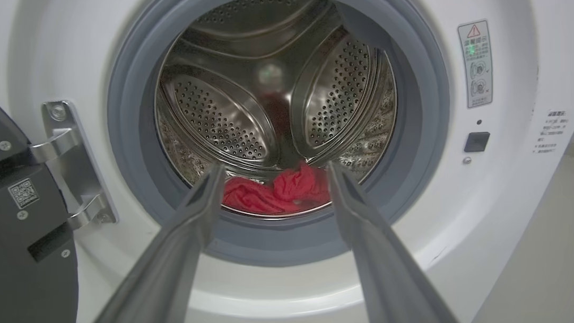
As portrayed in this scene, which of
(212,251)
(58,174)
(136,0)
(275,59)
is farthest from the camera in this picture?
(275,59)

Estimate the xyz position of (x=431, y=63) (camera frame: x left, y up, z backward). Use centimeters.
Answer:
(-12.9, 8.7, -23.2)

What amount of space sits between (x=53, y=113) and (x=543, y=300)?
97.1cm

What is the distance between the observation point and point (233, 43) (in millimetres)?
549

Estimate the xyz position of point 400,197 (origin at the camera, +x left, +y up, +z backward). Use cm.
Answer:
(-13.3, -4.2, -31.0)

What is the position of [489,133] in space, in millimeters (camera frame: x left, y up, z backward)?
(-214, 30, -274)

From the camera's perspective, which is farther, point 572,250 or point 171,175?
point 572,250

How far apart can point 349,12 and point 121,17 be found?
201 mm

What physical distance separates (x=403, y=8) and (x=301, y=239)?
0.285 meters

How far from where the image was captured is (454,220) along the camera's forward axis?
326 mm

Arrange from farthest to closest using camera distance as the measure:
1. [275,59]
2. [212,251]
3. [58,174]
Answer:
[275,59] > [212,251] > [58,174]

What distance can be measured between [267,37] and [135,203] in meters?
0.424

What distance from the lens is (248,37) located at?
54.4 cm

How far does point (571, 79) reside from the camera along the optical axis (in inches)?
9.07

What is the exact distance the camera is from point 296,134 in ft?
2.199

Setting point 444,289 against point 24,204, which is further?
point 444,289

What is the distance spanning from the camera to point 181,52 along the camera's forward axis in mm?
562

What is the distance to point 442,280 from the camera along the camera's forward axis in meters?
0.360

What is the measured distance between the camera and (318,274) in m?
0.368

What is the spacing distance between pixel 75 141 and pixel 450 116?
14.55 inches

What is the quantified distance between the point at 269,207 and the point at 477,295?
343 millimetres

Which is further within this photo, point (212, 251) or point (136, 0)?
point (212, 251)

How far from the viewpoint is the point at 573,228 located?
0.789m
